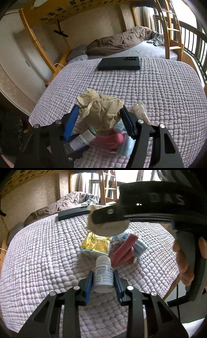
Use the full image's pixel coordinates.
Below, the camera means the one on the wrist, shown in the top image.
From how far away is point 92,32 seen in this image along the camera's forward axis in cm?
174.7

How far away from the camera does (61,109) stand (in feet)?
0.734

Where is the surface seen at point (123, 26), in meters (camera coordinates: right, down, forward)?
(0.636, -1.668, 1.666)

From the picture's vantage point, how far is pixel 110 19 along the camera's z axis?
153.0cm

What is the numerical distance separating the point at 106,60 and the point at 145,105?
0.217 meters

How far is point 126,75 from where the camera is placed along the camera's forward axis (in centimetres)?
22.8

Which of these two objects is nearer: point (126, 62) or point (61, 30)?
point (126, 62)

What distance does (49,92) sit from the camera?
0.316 m

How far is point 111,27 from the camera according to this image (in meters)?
1.712

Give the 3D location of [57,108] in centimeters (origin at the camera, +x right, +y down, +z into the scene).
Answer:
(-14.3, 7.1, 23.4)

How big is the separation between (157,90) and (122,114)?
0.137 metres

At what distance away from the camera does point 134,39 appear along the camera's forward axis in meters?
1.255

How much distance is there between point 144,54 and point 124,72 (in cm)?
98.7

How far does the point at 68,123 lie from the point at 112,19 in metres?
2.365

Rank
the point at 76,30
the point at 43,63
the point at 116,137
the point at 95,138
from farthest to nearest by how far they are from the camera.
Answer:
the point at 76,30
the point at 43,63
the point at 95,138
the point at 116,137

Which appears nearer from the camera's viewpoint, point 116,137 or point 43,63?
point 116,137

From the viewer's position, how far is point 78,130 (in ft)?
0.537
